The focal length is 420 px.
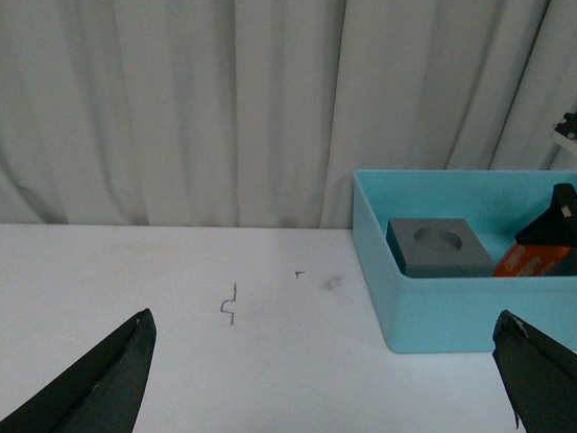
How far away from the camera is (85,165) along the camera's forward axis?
0.55 meters

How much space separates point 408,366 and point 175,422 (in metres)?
0.23

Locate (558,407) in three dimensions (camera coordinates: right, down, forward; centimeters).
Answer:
(5.2, 3.7, 8.0)

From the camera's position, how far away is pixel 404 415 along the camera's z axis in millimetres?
362

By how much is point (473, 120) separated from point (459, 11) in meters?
0.13

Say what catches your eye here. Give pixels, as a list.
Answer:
- bin (466, 316)

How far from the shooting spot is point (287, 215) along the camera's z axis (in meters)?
0.61

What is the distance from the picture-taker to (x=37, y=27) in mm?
446

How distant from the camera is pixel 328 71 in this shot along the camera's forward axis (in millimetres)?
494

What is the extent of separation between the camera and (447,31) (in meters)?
0.48

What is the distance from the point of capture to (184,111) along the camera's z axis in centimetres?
51.1

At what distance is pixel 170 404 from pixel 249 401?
0.07m

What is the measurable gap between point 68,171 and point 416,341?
485mm

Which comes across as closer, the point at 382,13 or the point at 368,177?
the point at 382,13

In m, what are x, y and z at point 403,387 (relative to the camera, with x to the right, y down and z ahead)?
(0.108, 0.161, 0.388)

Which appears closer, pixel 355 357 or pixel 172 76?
pixel 355 357

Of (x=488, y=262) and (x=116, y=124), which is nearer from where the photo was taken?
(x=488, y=262)

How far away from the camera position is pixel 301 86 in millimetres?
498
